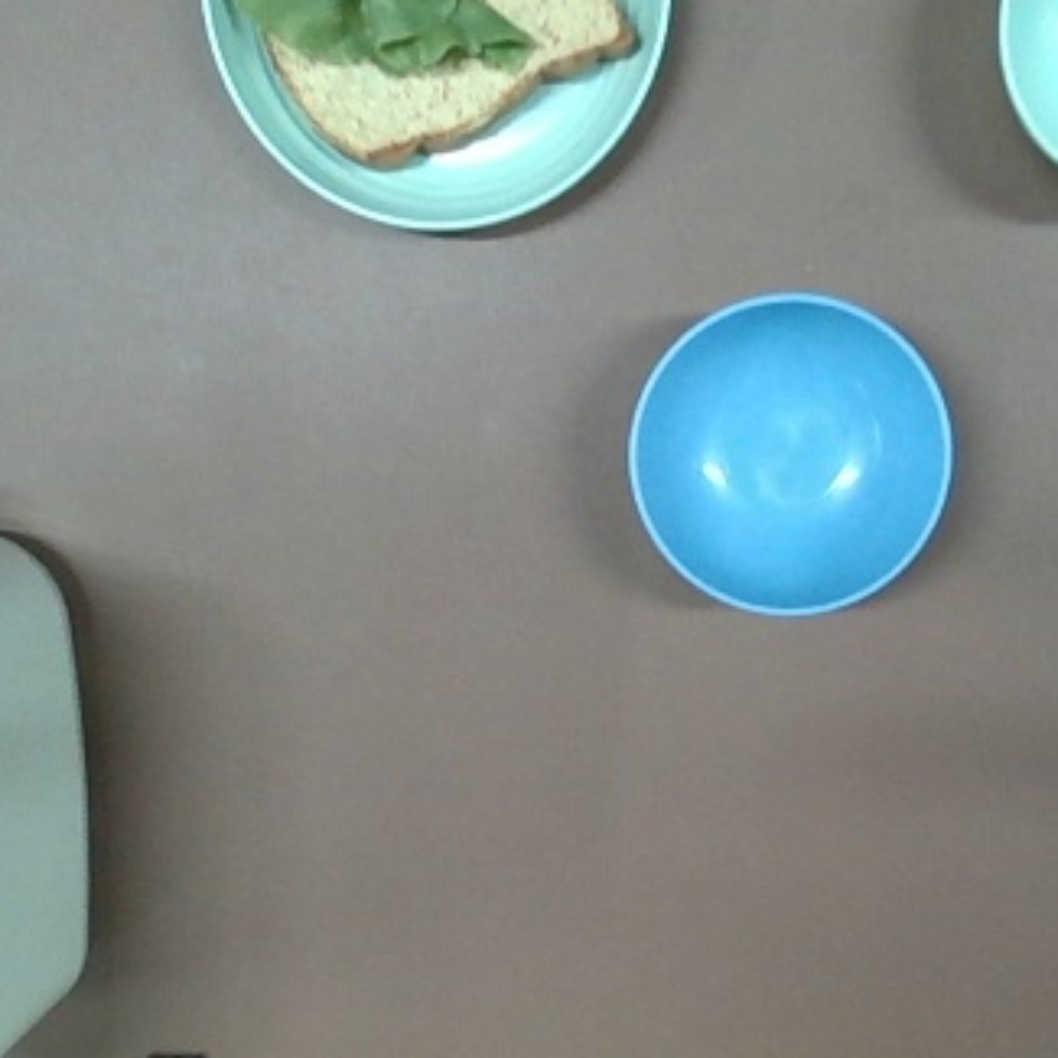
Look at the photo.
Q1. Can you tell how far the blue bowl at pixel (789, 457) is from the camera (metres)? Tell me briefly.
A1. Along the camera's viewing axis, the blue bowl at pixel (789, 457) is 0.569 m out.

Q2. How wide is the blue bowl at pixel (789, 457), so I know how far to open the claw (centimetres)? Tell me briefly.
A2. The width across the blue bowl at pixel (789, 457) works out to 13.8 cm.

